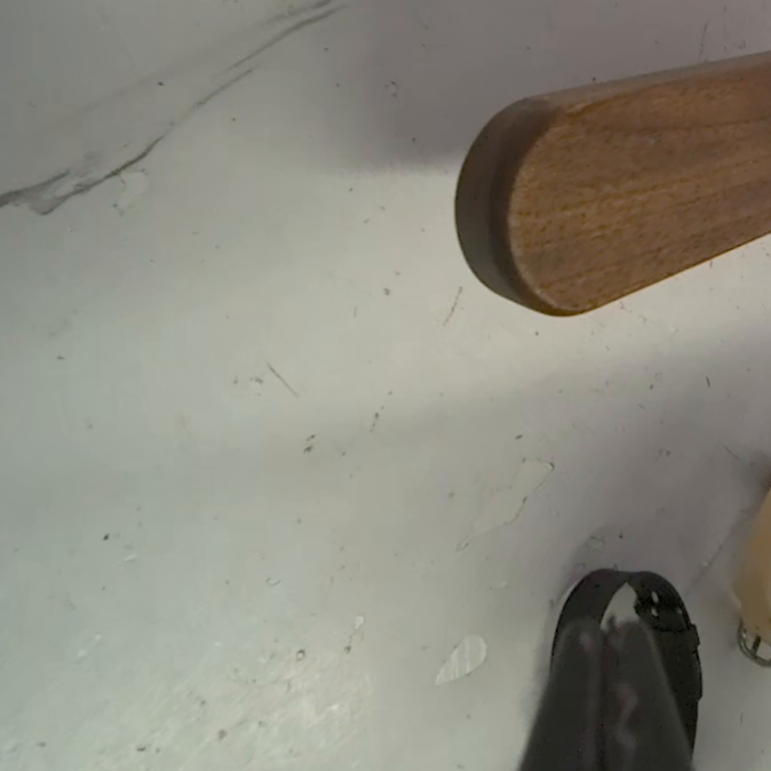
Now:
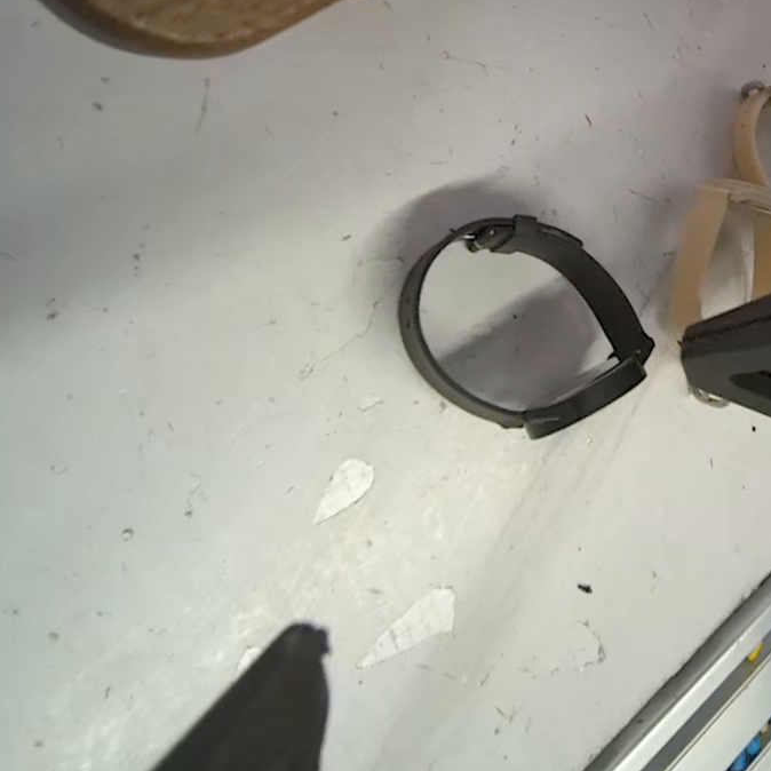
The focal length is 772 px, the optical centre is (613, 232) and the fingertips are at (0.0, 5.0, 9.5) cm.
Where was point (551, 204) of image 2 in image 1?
[667, 445]
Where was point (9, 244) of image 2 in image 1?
[299, 383]
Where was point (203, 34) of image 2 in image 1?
[566, 304]
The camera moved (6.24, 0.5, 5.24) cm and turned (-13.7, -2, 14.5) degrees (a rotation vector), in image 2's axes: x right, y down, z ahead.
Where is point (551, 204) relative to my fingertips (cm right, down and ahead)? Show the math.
Same point in image 1: (667, 445)
Lens distortion: small
Corrected for the turn = (667, 445) rotated by (13.7, 2, -14.5) degrees = (719, 235)
Parallax in x = 719 - 551 = 168 px
Pixels from centre = 719 - 613 = 106 px
Depth = (focal length * move right - pixels from centre * move ahead) / parallax = (772 * 6.24 - 106 * 5.24) / 168 = (4817.28 - 555.44) / 168 = 4261.84 / 168 = 25.4 cm
Right of the camera = (x - centre x) * depth / focal length = (551 - 613) * 25.4 / 772 = -2.0 cm
Down from the camera = (y - centre y) * depth / focal length = (204 - 232) * 25.4 / 772 = -0.9 cm
Offset = (right, down, depth) - fingertips = (-2.0, -0.9, 25.4) - (0.0, 5.0, 9.5) = (-2.0, -5.9, 15.9) cm
Would the fingertips close on that exact spot? no
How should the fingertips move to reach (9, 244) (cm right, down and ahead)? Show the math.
Same point in image 1: (299, 383)
Lens distortion: small
Corrected for the turn = (299, 383) rotated by (13.7, 2, -14.5) degrees = (361, 265)
Parallax in x = 361 - 9 = 352 px
Pixels from centre = 361 - 613 = -252 px
Depth = (focal length * move right - pixels from centre * move ahead) / parallax = (772 * 6.24 - (-252) * 5.24) / 352 = (4817.28 - (-1320.48)) / 352 = 6137.76 / 352 = 17.4 cm
Right of the camera = (x - centre x) * depth / focal length = (9 - 613) * 17.4 / 772 = -13.6 cm
Down from the camera = (y - centre y) * depth / focal length = (244 - 232) * 17.4 / 772 = 0.3 cm
Offset = (right, down, depth) - fingertips = (-13.6, 0.3, 17.4) - (0.0, 5.0, 9.5) = (-13.6, -4.7, 7.9) cm
Would the fingertips close on that exact spot? no
